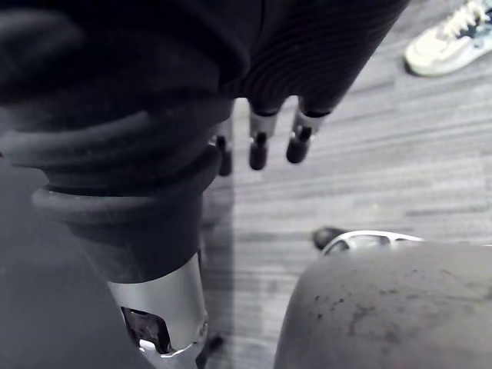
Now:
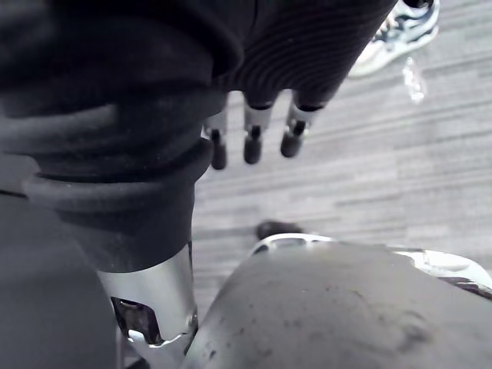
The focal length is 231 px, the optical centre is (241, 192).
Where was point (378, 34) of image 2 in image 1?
[463, 29]
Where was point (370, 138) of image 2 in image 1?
[452, 142]
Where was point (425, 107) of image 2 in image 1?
out of view
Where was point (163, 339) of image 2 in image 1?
on the gripper
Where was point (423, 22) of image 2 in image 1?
out of view
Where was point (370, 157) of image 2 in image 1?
[452, 163]
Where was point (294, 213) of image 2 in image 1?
[357, 220]
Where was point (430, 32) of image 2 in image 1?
out of view
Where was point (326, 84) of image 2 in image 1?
on the gripper
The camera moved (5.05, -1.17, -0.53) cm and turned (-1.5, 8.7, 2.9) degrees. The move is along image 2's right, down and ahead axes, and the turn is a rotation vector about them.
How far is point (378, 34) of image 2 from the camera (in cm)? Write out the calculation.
In image 1: (463, 29)
Lens distortion: too large to triangulate
Estimated depth ~ 47.0 cm
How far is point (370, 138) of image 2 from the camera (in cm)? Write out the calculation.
In image 1: (452, 142)
Lens distortion: small
Without the rotation = (452, 142) rotated by (1.5, -8.7, -2.9) degrees = (394, 133)
Parallax in x = 394 - 370 = 24 px
Pixels from centre = 394 - 241 = 153 px
Depth = (focal length * move right - pixels from centre * move ahead) / parallax = (231 * 5.05 - 153 * (-0.53)) / 24 = (1166.55 - (-81.09)) / 24 = 1247.64 / 24 = 52.0 cm
